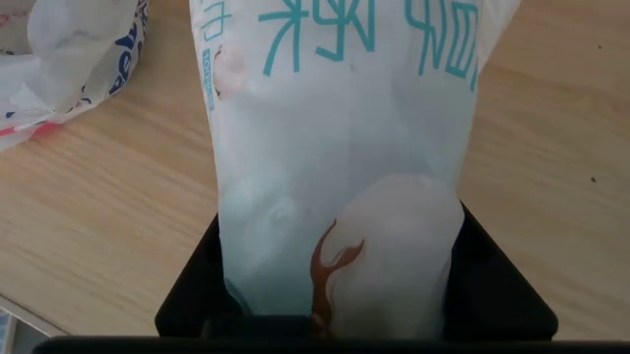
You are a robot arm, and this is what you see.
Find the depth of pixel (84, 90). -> Around 18.4 centimeters.
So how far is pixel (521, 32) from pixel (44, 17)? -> Around 29.6 centimeters.
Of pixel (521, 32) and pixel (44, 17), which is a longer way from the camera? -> Pixel (521, 32).
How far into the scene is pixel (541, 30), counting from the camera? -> Around 23.4 centimeters.
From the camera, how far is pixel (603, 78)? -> Around 21.4 centimeters.
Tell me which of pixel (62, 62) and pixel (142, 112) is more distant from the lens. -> Pixel (142, 112).
